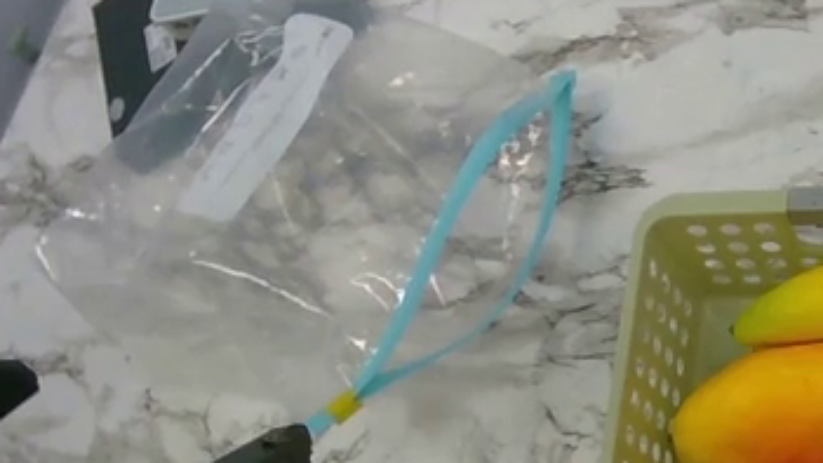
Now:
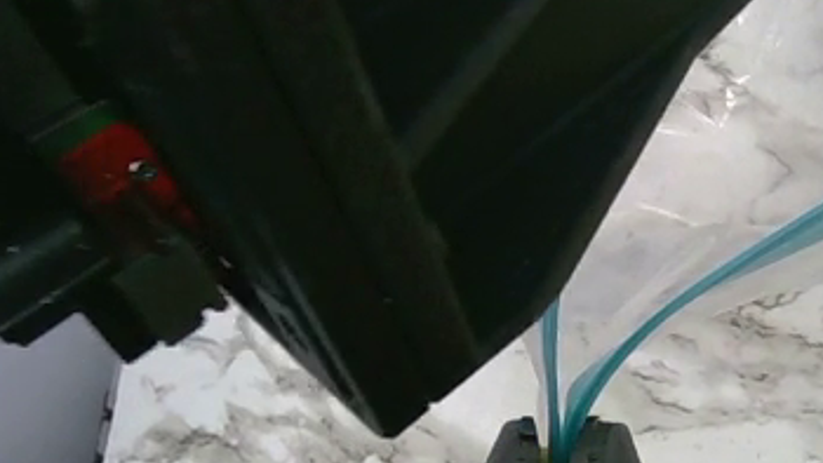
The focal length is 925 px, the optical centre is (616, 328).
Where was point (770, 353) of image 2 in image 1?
out of view
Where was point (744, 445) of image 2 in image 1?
out of view
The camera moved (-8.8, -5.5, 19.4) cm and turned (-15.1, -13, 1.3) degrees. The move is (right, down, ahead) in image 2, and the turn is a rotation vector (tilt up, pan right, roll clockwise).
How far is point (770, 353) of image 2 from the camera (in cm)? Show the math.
Same point in image 1: out of view, so can't triangulate
Depth ~ 33.3 cm
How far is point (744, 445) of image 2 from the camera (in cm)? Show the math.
Same point in image 1: out of view, so can't triangulate
Depth ~ 33.5 cm
